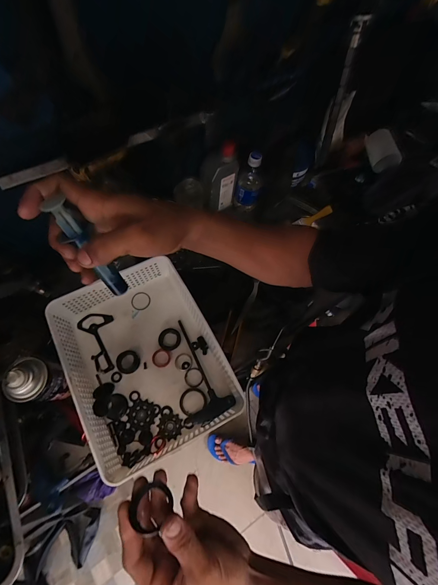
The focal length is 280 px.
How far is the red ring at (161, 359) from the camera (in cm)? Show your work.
Edges: (161, 348), (161, 368)
True size ≈ 3.8 cm
Apparent size = 368 − 348 = 20 px
Depth = focal length × true size ÷ apparent size = 280 × 3.8 ÷ 20 = 53.2 cm
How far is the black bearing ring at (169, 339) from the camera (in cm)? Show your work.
Edges: (169, 327), (169, 351)
True size ≈ 4.9 cm
Apparent size = 351 − 327 = 24 px
Depth = focal length × true size ÷ apparent size = 280 × 4.9 ÷ 24 = 57.2 cm
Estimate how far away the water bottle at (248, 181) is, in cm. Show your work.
Edges: (257, 151), (242, 211)
True size ≈ 15.4 cm
Apparent size = √((257 − 242)² + (211 − 151)²) = 62 px
Depth = focal length × true size ÷ apparent size = 280 × 15.4 ÷ 62 = 69.5 cm
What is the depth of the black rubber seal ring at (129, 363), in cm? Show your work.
Edges: (115, 362), (140, 362)
True size ≈ 4.8 cm
Apparent size = 140 − 115 = 25 px
Depth = focal length × true size ÷ apparent size = 280 × 4.8 ÷ 25 = 53.8 cm
